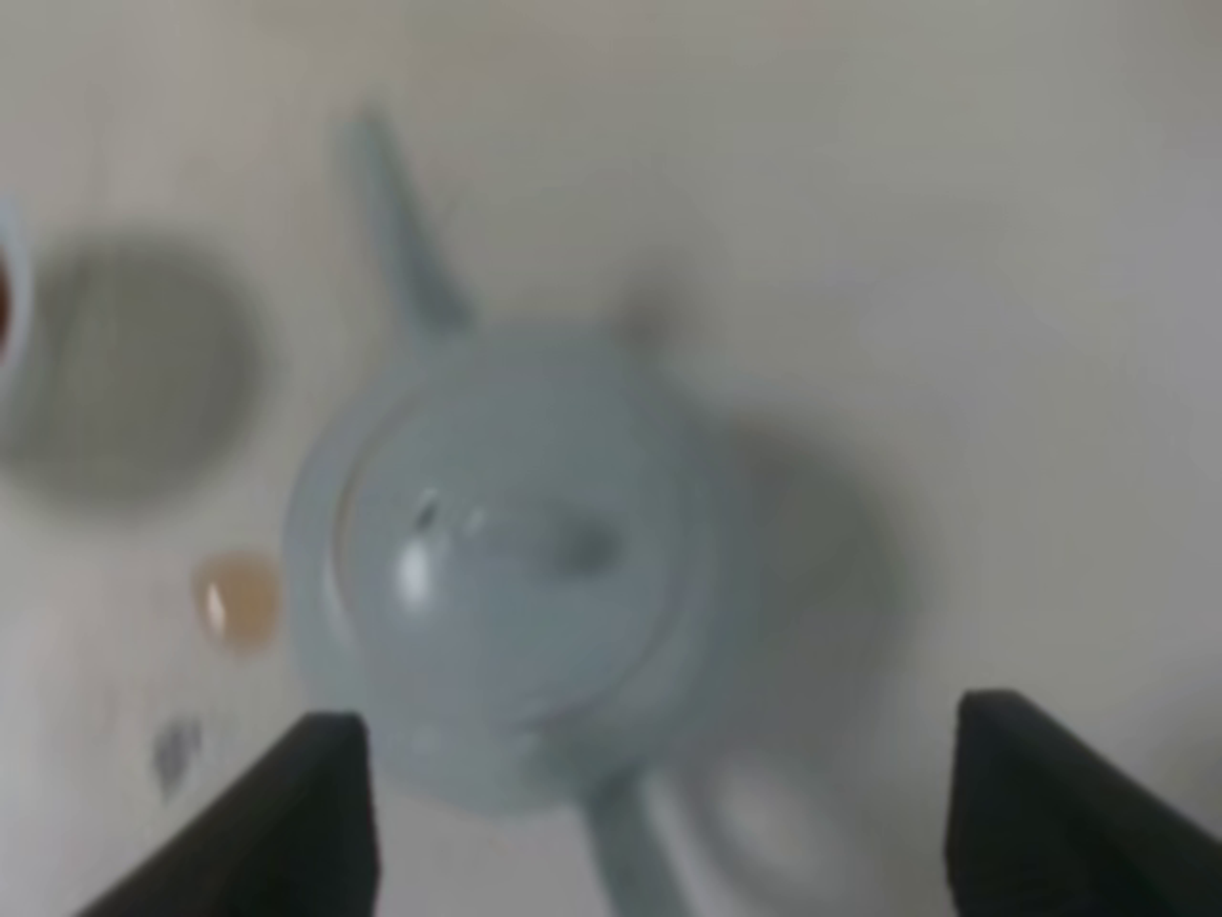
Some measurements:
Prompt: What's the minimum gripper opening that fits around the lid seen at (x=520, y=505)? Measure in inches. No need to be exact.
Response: The lid seen at (x=520, y=505) is approximately 3 inches in width.

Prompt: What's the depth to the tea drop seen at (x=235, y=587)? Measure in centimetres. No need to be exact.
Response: The estimated depth of the tea drop seen at (x=235, y=587) from the camera is 22 centimetres.

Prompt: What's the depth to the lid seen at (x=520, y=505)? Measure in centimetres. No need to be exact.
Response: In camera coordinates, the lid seen at (x=520, y=505) has a depth of 22 centimetres.

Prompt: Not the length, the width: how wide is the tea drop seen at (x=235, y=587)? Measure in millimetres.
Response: The physical width of the tea drop seen at (x=235, y=587) comes out to 16 millimetres.

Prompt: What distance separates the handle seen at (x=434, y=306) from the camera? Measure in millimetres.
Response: Relative to the camera, the handle seen at (x=434, y=306) sits at a depth of 233 millimetres.

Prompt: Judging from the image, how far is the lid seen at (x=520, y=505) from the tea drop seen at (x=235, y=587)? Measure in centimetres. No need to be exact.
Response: The real-world distance between the lid seen at (x=520, y=505) and the tea drop seen at (x=235, y=587) is approximately 6 centimetres.

